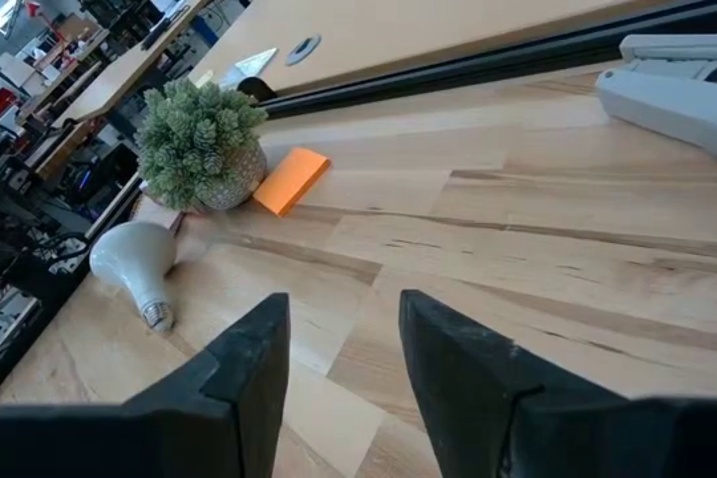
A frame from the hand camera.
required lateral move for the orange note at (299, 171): Left.
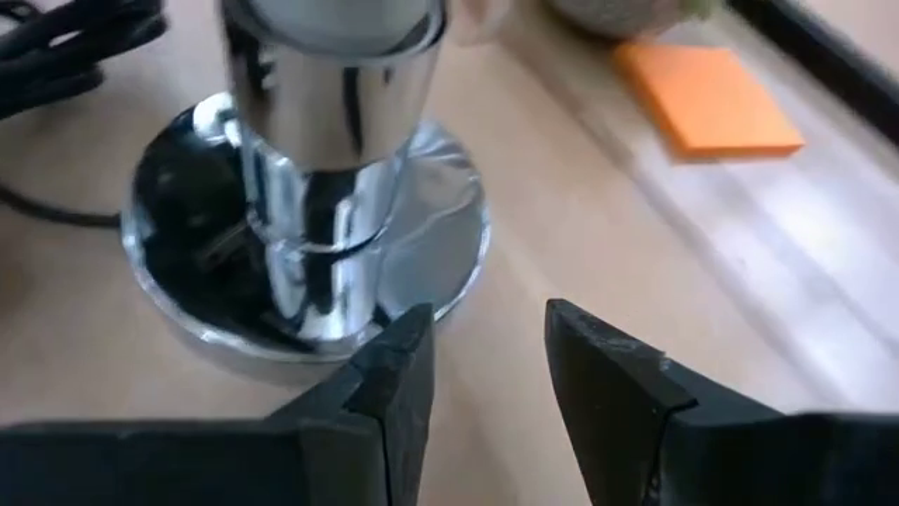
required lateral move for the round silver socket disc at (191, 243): Left.
